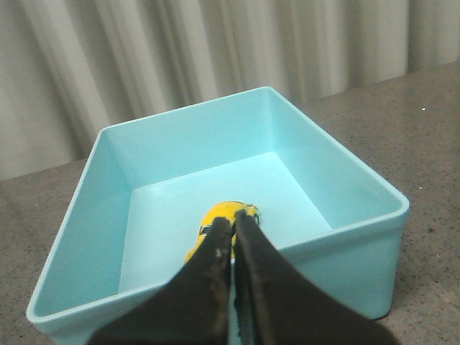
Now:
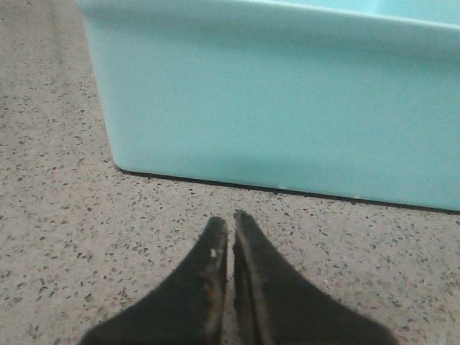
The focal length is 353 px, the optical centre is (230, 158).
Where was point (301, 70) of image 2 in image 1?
hidden
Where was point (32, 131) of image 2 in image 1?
out of view
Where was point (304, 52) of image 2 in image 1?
hidden
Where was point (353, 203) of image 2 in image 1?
out of view
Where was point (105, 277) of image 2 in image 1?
out of view
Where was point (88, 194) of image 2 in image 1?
out of view
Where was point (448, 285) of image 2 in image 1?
out of view
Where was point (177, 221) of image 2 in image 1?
out of view
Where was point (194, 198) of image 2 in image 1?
out of view
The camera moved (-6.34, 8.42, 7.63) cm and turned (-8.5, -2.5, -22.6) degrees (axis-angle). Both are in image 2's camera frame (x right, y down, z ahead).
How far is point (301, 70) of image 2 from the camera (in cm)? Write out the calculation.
Same point in image 1: hidden, so can't triangulate
Estimated depth: about 15.4 cm
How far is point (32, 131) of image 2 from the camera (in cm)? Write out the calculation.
Same point in image 1: out of view, so can't triangulate
Estimated depth: about 22.9 cm
